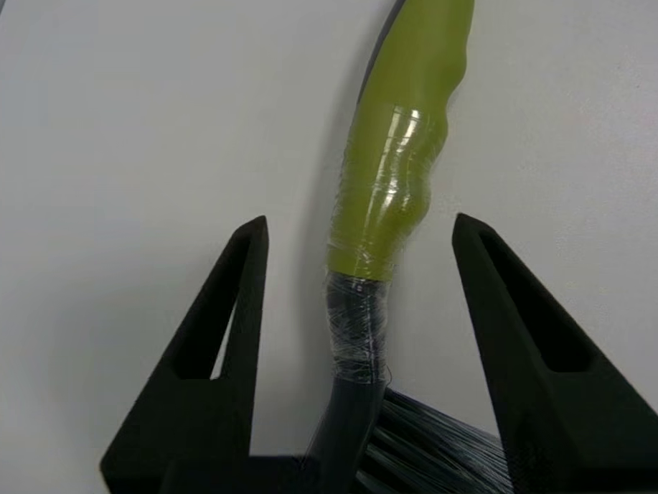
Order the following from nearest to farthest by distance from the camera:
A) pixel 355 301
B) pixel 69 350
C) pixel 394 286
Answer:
pixel 355 301
pixel 394 286
pixel 69 350

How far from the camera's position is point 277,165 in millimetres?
176

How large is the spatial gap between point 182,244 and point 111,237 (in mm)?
31

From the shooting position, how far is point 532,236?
16.1cm

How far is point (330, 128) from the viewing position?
0.172 metres

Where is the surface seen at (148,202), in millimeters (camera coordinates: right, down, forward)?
(-72, -18, 185)

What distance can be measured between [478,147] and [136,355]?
0.155m

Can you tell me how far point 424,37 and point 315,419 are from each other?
138mm

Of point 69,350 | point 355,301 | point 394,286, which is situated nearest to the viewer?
point 355,301

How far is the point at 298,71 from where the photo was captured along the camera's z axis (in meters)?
0.174

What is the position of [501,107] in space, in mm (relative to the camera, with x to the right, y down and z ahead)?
(60, -49, 162)

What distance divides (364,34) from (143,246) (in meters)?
0.118

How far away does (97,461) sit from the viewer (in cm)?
19.1

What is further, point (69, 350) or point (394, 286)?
point (69, 350)

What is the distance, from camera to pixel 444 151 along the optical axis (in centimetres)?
16.6

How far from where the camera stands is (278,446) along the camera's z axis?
17.8 cm

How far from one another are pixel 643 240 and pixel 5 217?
24.8 centimetres

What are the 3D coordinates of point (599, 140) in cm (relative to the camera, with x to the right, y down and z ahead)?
(9.2, -3.6, 15.7)

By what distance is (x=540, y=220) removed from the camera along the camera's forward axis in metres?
0.161

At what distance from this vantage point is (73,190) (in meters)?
0.190

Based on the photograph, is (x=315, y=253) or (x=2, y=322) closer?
(x=315, y=253)

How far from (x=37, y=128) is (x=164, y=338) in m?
0.103

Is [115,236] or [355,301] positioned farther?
[115,236]
